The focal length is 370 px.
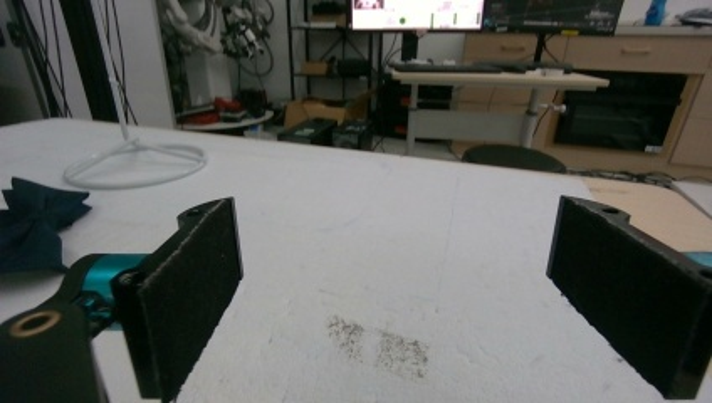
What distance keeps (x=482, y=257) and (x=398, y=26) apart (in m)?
1.664

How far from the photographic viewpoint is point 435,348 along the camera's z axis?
17.4 centimetres

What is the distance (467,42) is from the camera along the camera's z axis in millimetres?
2381

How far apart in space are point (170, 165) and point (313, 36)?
10.848 ft

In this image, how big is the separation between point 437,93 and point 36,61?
2299 mm

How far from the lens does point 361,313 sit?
19.4cm

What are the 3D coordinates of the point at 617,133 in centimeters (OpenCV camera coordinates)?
(167.3, -43.1, 231.7)

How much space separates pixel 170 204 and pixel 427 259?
223 mm

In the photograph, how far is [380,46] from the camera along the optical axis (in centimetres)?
313.8

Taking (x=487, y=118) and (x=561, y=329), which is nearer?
(x=561, y=329)

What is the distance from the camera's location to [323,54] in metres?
3.415

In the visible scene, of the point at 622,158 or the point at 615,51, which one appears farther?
the point at 622,158

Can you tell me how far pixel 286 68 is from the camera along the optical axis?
11.108 feet

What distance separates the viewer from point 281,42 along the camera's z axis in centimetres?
331.4

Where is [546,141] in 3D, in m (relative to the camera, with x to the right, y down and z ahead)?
(1.281, -0.395, 2.438)

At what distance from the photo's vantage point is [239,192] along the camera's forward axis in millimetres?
339

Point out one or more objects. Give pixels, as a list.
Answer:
- dark bow tie [34, 222]

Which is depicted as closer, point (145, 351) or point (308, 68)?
point (145, 351)
